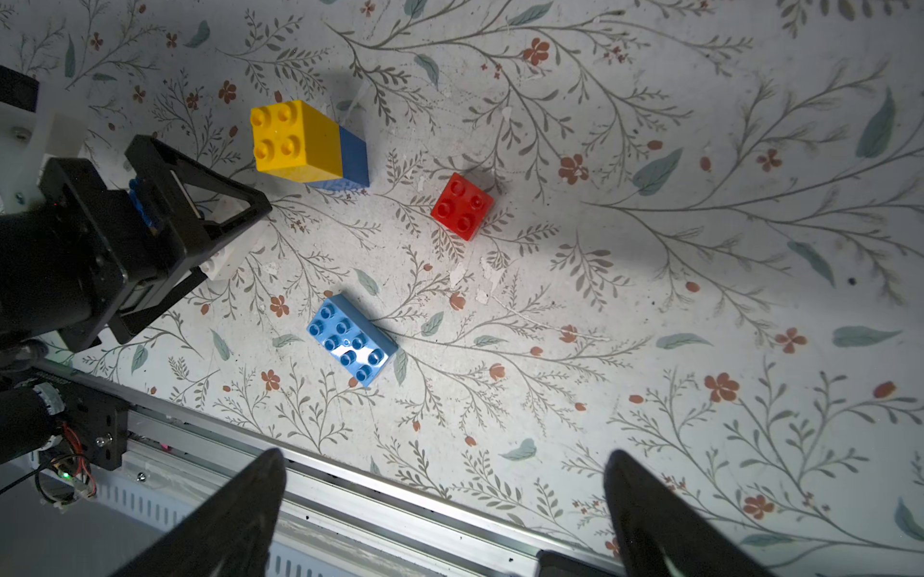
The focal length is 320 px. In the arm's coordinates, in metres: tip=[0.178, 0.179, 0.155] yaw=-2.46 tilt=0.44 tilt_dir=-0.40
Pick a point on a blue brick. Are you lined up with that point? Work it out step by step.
Blue brick: pixel (341, 329)
Where the gripper would land: (493, 340)
Offset right in the image ≈ -0.109 m
Offset up in the image ≈ 0.006 m
Image right, in the arm's axes = (cos(yaw), sin(yaw)) = (cos(-2.46), sin(-2.46)) = (-0.777, -0.630)
Image up, in the arm's axes = (-sin(yaw), cos(yaw)) = (0.630, -0.777)
Move = offset right · image right + offset up · image up = -0.109 · (-0.777, -0.630) + 0.006 · (0.630, -0.777) = (0.088, 0.064) m
Target = tip + move = (0.178, 0.179) + (0.088, 0.064) = (0.266, 0.243) m
Length of the move = √(0.088² + 0.064²) = 0.109 m
Lined up (within 0.02 m)? 0.109 ≥ 0.02, so no
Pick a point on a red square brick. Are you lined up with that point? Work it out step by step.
Red square brick: pixel (463, 205)
Where the gripper would land: (493, 340)
Offset right in the image ≈ -0.019 m
Offset up in the image ≈ 0.089 m
Image right, in the arm's axes = (cos(yaw), sin(yaw)) = (cos(-2.46), sin(-2.46)) = (-0.777, -0.630)
Image up, in the arm's axes = (-sin(yaw), cos(yaw)) = (0.630, -0.777)
Move = offset right · image right + offset up · image up = -0.019 · (-0.777, -0.630) + 0.089 · (0.630, -0.777) = (0.071, -0.057) m
Target = tip + move = (0.178, 0.179) + (0.071, -0.057) = (0.249, 0.122) m
Length of the move = √(0.071² + (-0.057)²) = 0.091 m
Lined up (within 0.02 m)? 0.091 ≥ 0.02, so no
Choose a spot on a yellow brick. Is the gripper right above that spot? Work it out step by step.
Yellow brick: pixel (296, 137)
Where the gripper would land: (493, 340)
Offset right in the image ≈ -0.099 m
Offset up in the image ≈ 0.115 m
Image right, in the arm's axes = (cos(yaw), sin(yaw)) = (cos(-2.46), sin(-2.46)) = (-0.777, -0.630)
Image up, in the arm's axes = (-sin(yaw), cos(yaw)) = (0.630, -0.777)
Move = offset right · image right + offset up · image up = -0.099 · (-0.777, -0.630) + 0.115 · (0.630, -0.777) = (0.149, -0.027) m
Target = tip + move = (0.178, 0.179) + (0.149, -0.027) = (0.327, 0.152) m
Length of the move = √(0.149² + (-0.027)²) = 0.151 m
Lined up (within 0.02 m)? 0.151 ≥ 0.02, so no
